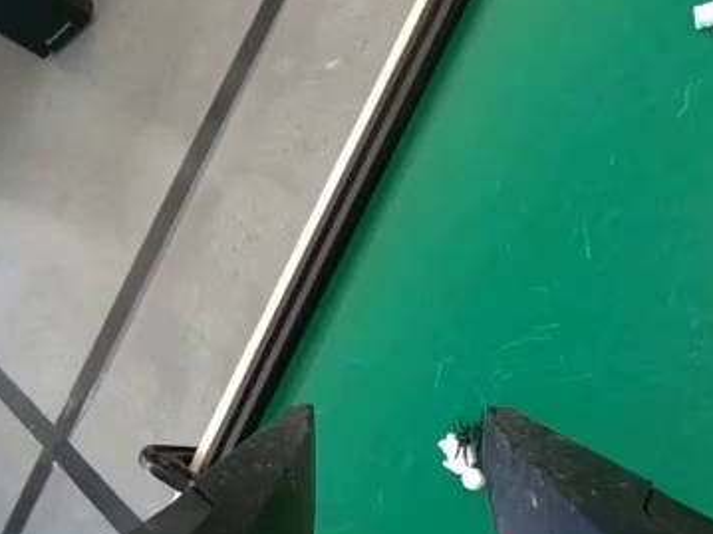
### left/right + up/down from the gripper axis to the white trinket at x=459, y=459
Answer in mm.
Right: 58mm, down: 151mm.

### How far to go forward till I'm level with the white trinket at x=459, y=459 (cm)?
~23.4cm.

